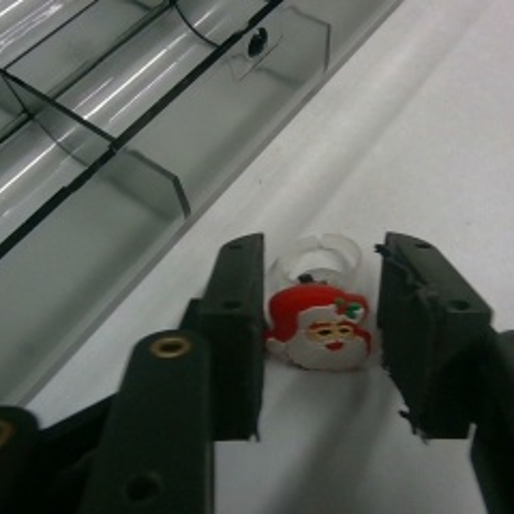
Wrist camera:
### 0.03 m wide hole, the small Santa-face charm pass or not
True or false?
True

